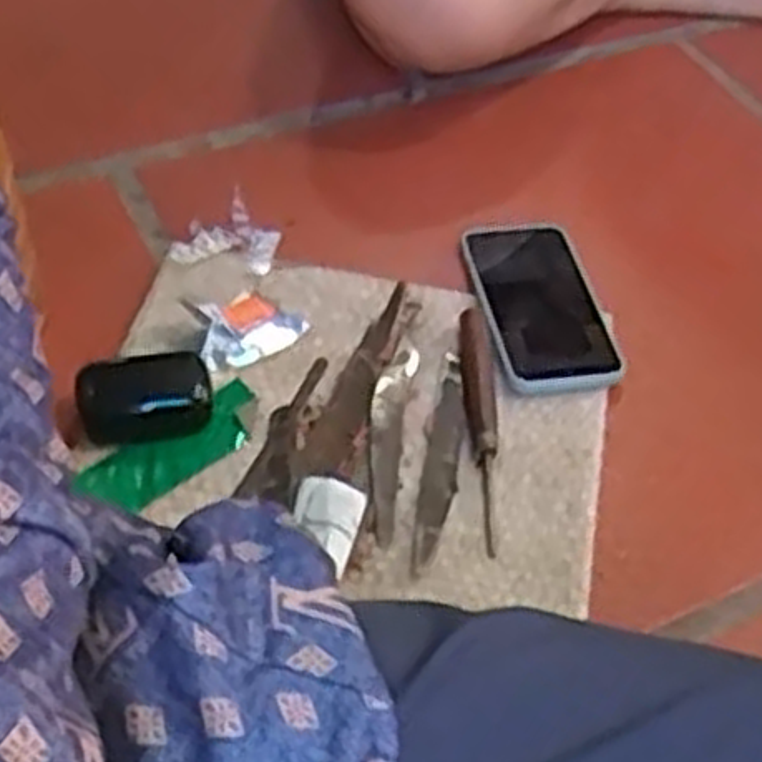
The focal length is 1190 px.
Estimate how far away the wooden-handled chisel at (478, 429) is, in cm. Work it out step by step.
Edges: (469, 305), (495, 558)
True size across the line of sight ≈ 15.9 cm
Size in the image = √((495 − 469)² + (558 − 305)²) = 254 px
Distance from the camera = focal length × true size / size in the image = 1190 × 15.9 / 254 = 74.5 cm
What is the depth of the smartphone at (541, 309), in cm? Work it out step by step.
Edges: (511, 226), (571, 393)
True size across the line of sight ≈ 12.1 cm
Size in the image = √((571 − 511)² + (393 − 226)²) = 177 px
Distance from the camera = focal length × true size / size in the image = 1190 × 12.1 / 177 = 81.4 cm
